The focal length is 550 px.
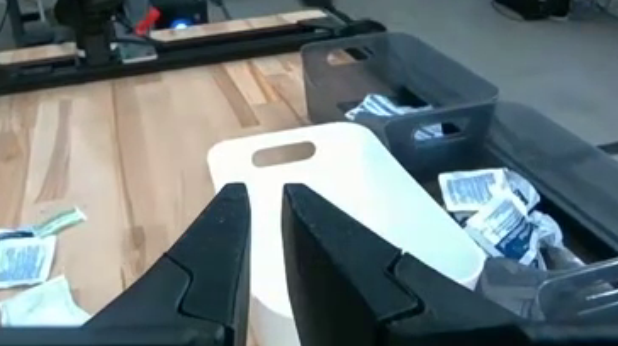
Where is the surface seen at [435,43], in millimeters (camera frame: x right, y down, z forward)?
(660, -695, 3002)

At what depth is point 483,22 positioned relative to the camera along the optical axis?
3.23 meters

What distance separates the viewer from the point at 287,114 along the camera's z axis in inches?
26.03

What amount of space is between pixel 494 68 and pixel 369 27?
6.704 feet

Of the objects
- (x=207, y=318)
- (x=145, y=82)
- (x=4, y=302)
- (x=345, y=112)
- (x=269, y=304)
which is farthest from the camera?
(x=145, y=82)

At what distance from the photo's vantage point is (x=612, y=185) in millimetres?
441

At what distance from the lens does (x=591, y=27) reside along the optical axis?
10.363 feet

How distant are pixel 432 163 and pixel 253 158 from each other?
167mm

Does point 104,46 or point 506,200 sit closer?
point 506,200

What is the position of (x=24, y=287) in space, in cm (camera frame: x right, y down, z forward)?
(-22.3, 9.1, 41.3)

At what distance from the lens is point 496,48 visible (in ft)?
9.58

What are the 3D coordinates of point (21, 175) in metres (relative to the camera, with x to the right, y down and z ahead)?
(-0.302, 0.004, 0.543)

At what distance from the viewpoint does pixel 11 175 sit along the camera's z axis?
0.54 meters

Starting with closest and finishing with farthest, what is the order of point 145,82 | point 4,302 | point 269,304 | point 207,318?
point 207,318, point 269,304, point 4,302, point 145,82

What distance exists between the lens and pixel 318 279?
84mm

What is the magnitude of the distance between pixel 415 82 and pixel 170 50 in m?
0.37

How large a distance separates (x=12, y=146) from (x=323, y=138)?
37.2cm

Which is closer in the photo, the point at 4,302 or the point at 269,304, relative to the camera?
the point at 269,304

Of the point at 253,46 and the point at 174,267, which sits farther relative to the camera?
the point at 253,46

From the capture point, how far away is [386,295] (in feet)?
0.22

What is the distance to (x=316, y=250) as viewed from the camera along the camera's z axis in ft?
0.28

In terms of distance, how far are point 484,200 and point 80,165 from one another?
39.2cm

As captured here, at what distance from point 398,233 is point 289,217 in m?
0.30
